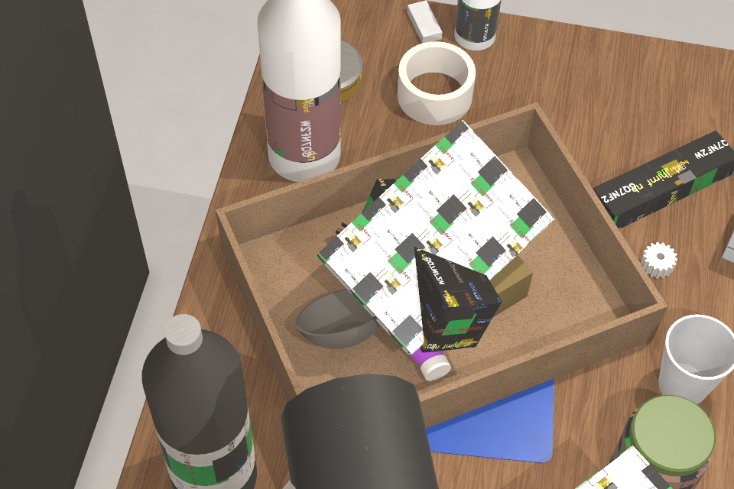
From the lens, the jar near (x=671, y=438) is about 1.18 m away.
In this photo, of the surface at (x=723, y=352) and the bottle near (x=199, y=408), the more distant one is the surface at (x=723, y=352).
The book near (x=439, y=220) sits 1.31 m from the camera.
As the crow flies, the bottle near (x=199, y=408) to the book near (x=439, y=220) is 0.36 m.
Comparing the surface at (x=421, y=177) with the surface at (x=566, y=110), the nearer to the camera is the surface at (x=421, y=177).
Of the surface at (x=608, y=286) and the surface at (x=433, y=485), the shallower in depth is the surface at (x=433, y=485).
